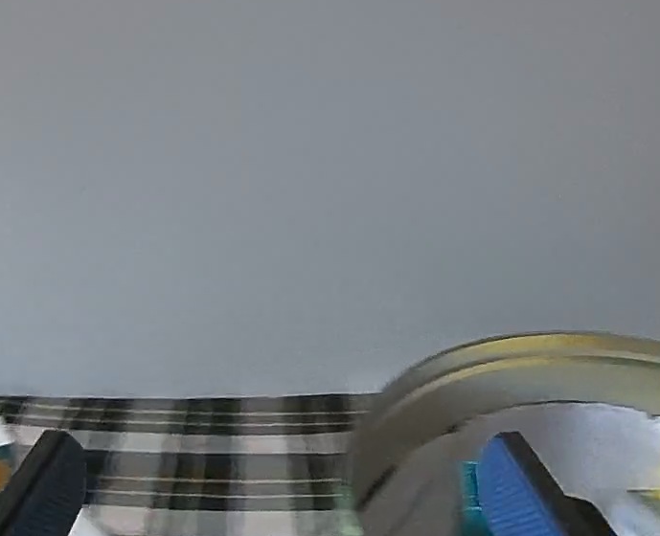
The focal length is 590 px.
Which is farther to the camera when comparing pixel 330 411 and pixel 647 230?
pixel 647 230

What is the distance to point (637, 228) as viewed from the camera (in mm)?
382

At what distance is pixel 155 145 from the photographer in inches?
12.68

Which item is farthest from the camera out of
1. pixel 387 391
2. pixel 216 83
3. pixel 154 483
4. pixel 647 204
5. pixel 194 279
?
pixel 647 204

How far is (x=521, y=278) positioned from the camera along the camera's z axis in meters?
0.38

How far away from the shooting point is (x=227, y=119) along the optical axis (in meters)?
0.32

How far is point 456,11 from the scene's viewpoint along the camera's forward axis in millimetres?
324

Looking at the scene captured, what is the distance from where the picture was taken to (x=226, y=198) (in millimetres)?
336

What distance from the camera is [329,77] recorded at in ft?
1.07

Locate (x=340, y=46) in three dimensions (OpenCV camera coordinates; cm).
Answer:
(0.8, -12.7, 32.1)

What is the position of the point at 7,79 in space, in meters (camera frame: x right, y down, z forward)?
(-0.188, -0.113, 0.298)

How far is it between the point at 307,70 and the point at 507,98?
0.12m

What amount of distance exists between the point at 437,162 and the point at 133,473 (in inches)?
9.72

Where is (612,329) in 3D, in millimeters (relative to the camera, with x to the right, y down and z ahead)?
(211, 45, 402)

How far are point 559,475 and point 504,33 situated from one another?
0.26 m

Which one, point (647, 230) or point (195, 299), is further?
point (647, 230)

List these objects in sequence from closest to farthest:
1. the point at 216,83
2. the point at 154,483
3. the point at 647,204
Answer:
the point at 154,483, the point at 216,83, the point at 647,204

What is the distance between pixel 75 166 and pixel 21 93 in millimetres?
57

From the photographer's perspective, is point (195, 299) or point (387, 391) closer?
point (387, 391)

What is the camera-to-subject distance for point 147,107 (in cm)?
31.6

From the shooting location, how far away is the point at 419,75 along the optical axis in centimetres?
33.2

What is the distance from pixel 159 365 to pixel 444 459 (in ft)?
0.60

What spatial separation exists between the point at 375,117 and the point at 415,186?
0.05 metres
